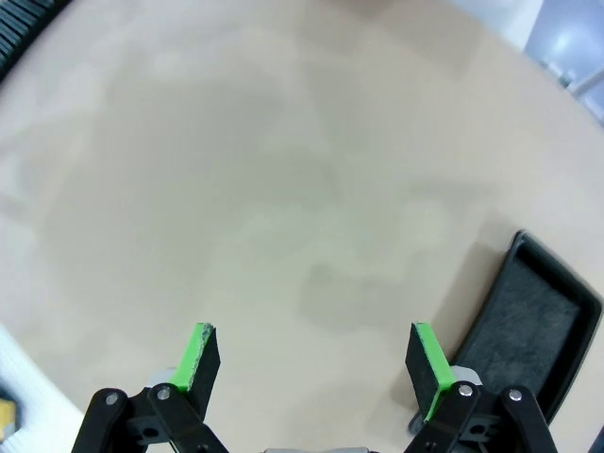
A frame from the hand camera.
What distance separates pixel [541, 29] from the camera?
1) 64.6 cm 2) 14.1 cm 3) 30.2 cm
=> 3
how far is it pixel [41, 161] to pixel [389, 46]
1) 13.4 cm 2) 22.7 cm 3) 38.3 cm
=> 3
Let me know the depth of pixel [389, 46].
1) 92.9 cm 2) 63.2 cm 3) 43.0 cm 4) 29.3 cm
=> 4
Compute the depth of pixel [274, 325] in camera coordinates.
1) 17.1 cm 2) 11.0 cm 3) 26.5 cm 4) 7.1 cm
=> 3
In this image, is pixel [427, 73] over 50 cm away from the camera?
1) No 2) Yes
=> 1
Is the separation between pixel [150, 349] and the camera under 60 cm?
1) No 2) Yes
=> 2
